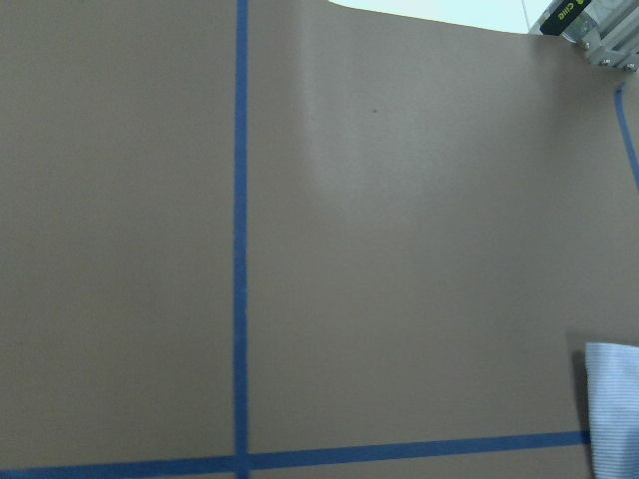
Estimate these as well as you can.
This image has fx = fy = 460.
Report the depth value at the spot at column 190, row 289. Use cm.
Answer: About 33cm.
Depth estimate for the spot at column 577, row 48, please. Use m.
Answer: About 0.50m.
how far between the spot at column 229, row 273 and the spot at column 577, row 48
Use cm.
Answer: About 45cm.
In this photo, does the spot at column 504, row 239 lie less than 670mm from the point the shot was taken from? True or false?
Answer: True.
